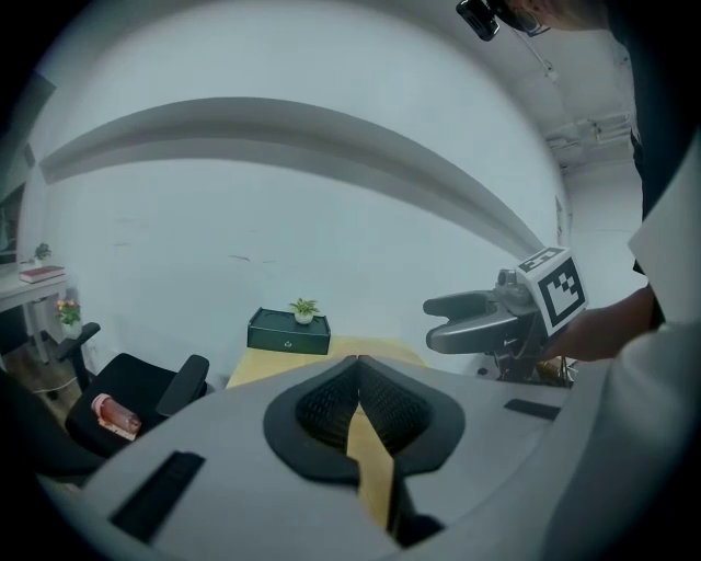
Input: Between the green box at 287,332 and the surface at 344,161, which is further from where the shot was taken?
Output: The surface at 344,161.
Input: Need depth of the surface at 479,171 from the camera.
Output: 21.9 inches.
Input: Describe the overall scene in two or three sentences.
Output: A wide fisheye view shows a room with pale walls, a yellow surface holding a dark green box with a small potted plant on top, and a black chair with a reddish bottle-like item on its seat. On the right, a person's arm is beside a second grey gripper that carries a black-and-white square marker. More plants and a red book-like object can be seen at the far left.
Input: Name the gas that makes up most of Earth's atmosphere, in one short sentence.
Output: Nitrogen makes up most of Earth's atmosphere.
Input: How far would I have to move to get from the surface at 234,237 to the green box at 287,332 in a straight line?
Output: 14.5 inches.
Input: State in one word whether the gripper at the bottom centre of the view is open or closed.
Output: Closed
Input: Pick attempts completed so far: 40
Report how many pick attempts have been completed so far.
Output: 40 pick attempts have been completed so far.
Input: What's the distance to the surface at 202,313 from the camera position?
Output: 18.9 inches.
